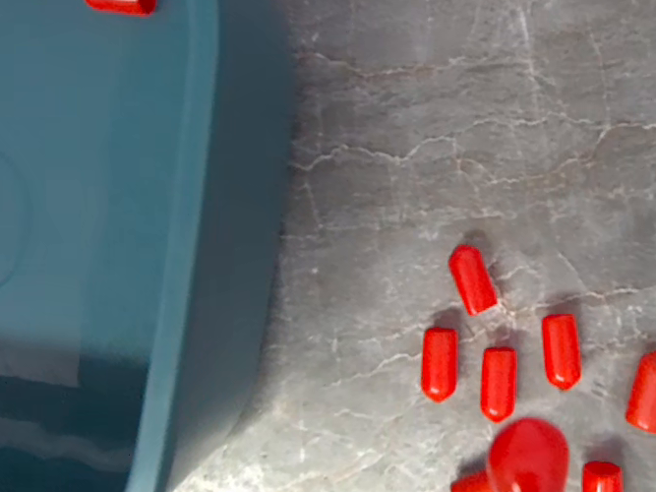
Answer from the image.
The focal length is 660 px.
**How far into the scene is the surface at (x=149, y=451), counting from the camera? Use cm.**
13.9

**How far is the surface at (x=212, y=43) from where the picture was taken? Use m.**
0.132

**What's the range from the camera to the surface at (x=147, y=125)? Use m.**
0.211

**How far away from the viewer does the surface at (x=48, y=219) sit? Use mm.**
222

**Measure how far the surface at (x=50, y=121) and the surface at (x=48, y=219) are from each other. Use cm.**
2.7

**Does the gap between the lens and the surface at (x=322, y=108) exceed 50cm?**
no

